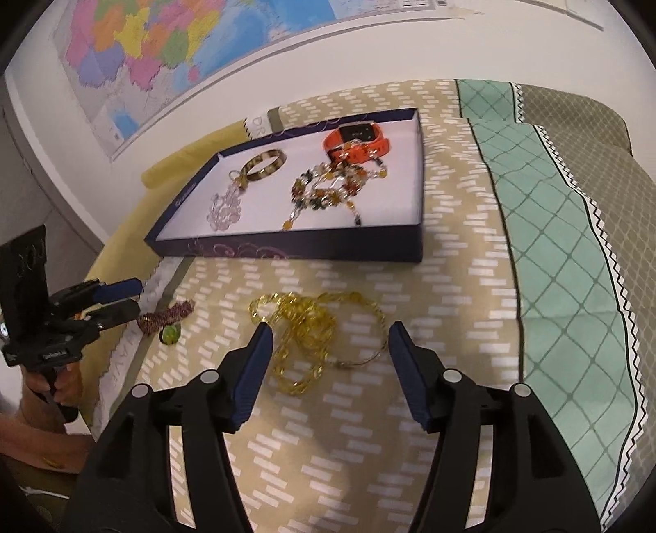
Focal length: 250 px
Q1. Please report how much more distance separates the camera from the surface at (308, 102) than from the surface at (473, 233). Measure in centimeters. Use a full sentence.
A1. How much farther the surface at (308, 102) is than the surface at (473, 233) from the camera: 17.8cm.

Q2. Which one is deeper in the image, the surface at (219, 354) or the surface at (136, 132)? Use a full sentence.
A2. Given the surface at (136, 132) and the surface at (219, 354), the farther one from the lens is the surface at (136, 132).

Q3. The surface at (219, 354) from the surface at (199, 335), distance, in centimeters? Use a full sentence.
A3. The actual distance between the surface at (219, 354) and the surface at (199, 335) is close to 3.0cm.

Q4. When you look at this picture and think about how far things are from the camera, which would you say is nearer, the surface at (475, 412) or the surface at (199, 335)? Use a full sentence.
A4. Of the surface at (475, 412) and the surface at (199, 335), the one in front from the camera's view is the surface at (475, 412).

Q5. What is the true 3D distance from the surface at (308, 102) to the surface at (473, 233), in centimeters? Use a full sentence.
A5. The segment joining the surface at (308, 102) and the surface at (473, 233) has a length of 31.4cm.

Q6. For this image, determine the depth of the surface at (366, 431). Measure in centimeters. Use a full sentence.
A6. Seen from the camera, the surface at (366, 431) lies at a depth of 9.9cm.

